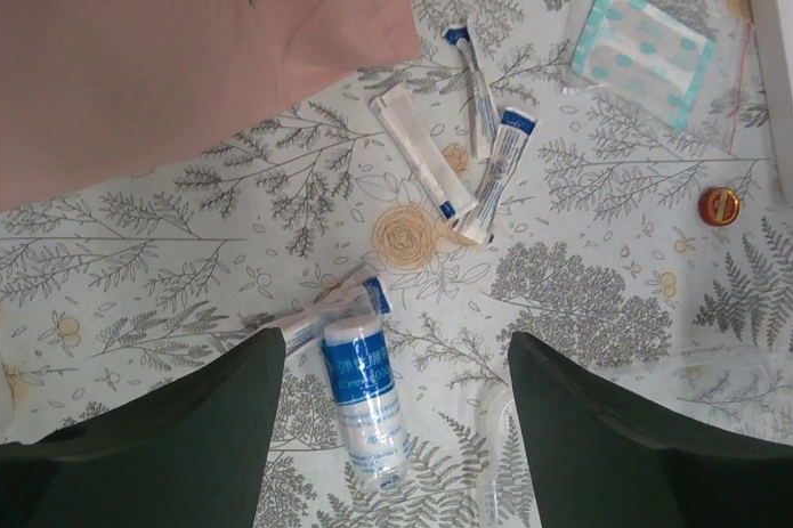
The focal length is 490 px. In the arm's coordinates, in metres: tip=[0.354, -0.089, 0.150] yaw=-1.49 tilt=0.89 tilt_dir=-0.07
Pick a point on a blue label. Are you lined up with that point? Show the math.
Blue label: pixel (357, 359)
Where the gripper would land, going straight down: (361, 314)
Error right in the image ≈ -0.003 m
Error up in the image ≈ -0.023 m
Image right, in the arm's axes = (cos(yaw), sin(yaw)) = (cos(-1.49), sin(-1.49)) = (0.081, -0.997)
Image up, in the arm's axes = (-sin(yaw), cos(yaw)) = (0.997, 0.081)
Move = error right × image right + error up × image up = -0.003 × (0.081, -0.997) + (-0.023) × (0.997, 0.081) = (-0.023, 0.001) m
Goal = tip + move = (0.354, -0.089) + (-0.023, 0.001) = (0.331, -0.088) m
Distance to move = √((-0.023)² + 0.001²) = 0.023 m
Lined up (within 0.02 m)? 0.023 ≥ 0.02, so no
